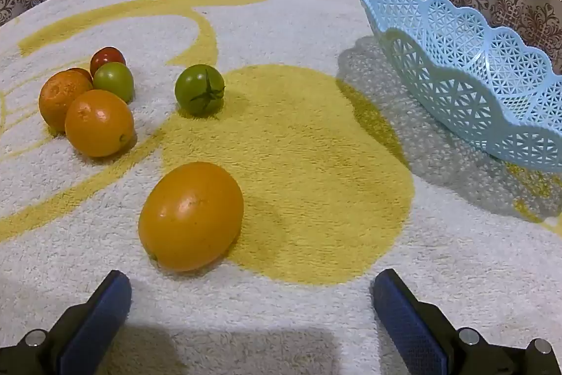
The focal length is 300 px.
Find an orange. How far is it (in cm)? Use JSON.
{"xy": [191, 214], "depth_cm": 9.8}
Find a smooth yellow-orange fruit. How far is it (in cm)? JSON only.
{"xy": [65, 85], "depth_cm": 14.9}
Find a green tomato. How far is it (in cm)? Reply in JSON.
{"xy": [199, 90], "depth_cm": 16.0}
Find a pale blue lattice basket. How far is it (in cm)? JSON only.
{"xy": [480, 103], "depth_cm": 9.7}
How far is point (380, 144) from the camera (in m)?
0.15
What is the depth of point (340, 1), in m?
0.30
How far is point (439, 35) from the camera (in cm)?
21.3
